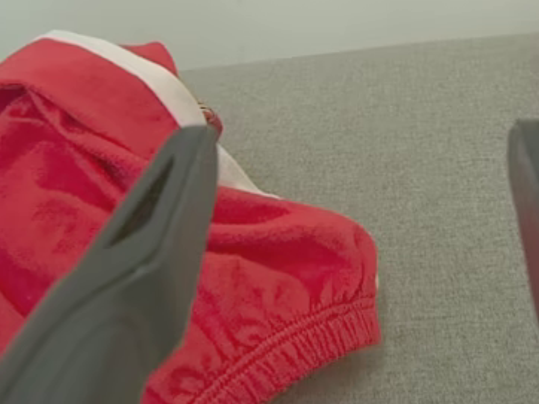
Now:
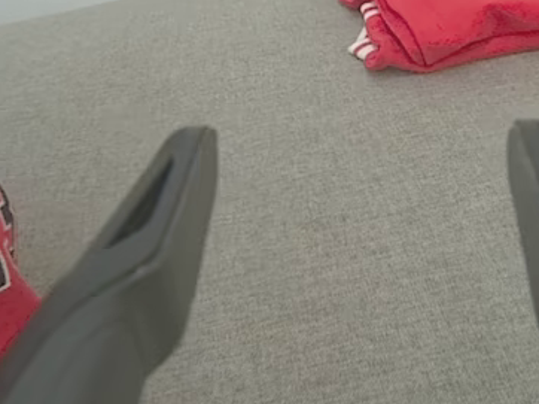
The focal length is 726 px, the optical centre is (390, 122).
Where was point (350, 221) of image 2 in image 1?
out of view
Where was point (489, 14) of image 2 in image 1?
out of view
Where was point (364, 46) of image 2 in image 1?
out of view
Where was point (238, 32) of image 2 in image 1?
[461, 108]
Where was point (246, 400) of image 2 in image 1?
out of view
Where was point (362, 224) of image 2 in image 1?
out of view
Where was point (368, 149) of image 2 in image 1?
out of view
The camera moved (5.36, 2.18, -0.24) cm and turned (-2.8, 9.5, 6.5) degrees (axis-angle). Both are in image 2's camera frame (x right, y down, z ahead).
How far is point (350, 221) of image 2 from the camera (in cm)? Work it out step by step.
Match in image 1: out of view, so can't triangulate
Depth ≈ 26.6 cm
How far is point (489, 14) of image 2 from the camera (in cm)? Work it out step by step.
Match in image 1: out of view, so can't triangulate
Depth ≈ 33.0 cm
